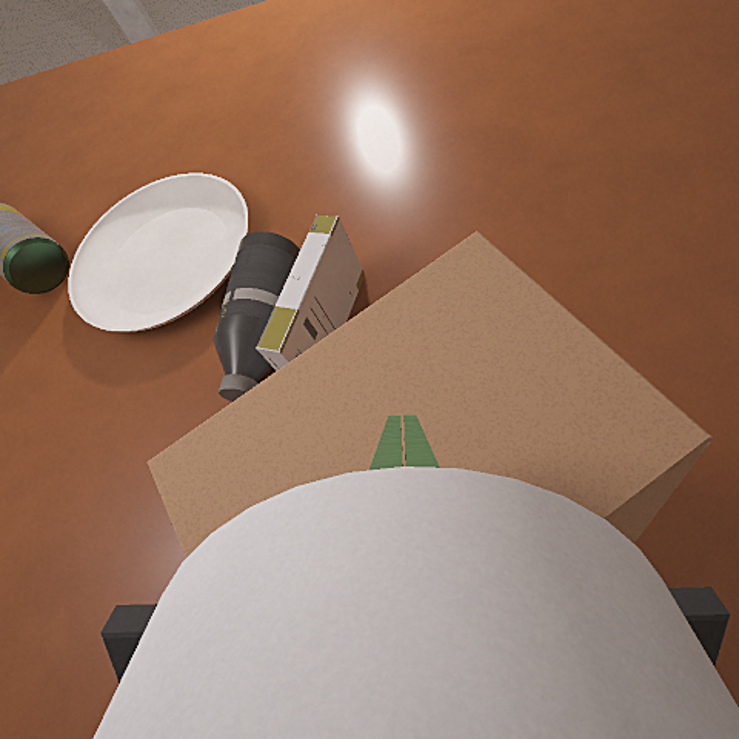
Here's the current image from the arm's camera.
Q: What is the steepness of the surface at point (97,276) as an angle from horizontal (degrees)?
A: 23
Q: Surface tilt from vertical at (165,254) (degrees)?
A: 90
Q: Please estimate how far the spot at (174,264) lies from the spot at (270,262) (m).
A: 0.165
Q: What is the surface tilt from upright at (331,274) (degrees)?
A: 0
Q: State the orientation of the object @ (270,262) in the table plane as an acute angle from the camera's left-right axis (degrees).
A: 83
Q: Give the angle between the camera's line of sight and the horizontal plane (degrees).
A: 58
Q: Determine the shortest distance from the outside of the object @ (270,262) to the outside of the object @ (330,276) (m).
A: 0.014
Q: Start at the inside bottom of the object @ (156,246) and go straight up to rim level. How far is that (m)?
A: 0.020
